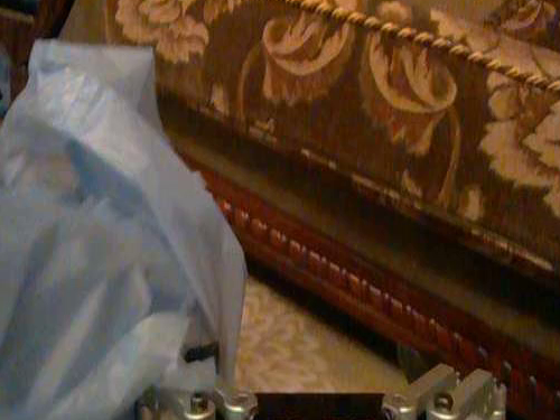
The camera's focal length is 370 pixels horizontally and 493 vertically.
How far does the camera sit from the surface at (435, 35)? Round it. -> The surface at (435, 35) sits about 50 centimetres away.
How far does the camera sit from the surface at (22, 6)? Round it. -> The surface at (22, 6) sits about 127 centimetres away.
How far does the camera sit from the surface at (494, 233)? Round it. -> The surface at (494, 233) sits about 47 centimetres away.
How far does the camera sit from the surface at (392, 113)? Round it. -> The surface at (392, 113) sits about 50 centimetres away.
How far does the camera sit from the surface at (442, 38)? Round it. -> The surface at (442, 38) sits about 49 centimetres away.
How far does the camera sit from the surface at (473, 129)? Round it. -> The surface at (473, 129) sits about 47 centimetres away.
